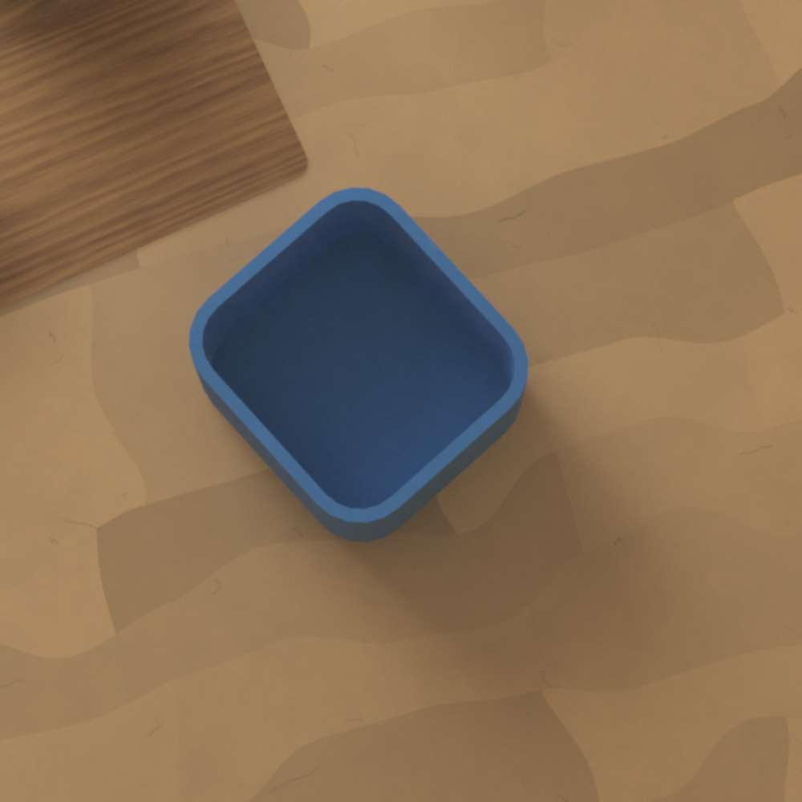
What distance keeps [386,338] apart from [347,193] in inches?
3.59

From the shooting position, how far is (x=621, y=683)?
1402mm

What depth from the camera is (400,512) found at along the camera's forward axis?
1.363 meters

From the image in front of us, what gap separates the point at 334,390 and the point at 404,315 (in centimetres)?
5.1

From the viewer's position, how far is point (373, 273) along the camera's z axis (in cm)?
143.4

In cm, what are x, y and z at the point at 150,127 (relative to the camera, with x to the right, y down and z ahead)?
(-12.6, -13.7, 145.0)

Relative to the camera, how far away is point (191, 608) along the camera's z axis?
140.8 centimetres

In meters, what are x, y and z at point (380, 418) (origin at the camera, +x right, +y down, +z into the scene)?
(-0.010, 0.008, 1.422)

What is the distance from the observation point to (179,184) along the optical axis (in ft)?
4.740

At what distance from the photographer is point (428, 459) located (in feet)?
4.652

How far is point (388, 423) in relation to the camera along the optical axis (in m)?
1.421

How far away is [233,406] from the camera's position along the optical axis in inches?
53.22

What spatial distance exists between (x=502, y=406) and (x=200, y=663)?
198 mm

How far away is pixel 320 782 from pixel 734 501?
0.244 metres

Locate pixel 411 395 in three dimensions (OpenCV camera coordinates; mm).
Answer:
(5, -3, 1423)

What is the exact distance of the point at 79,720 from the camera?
139.9 centimetres

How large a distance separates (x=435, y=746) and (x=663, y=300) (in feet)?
0.813

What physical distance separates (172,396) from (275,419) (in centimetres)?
5.3
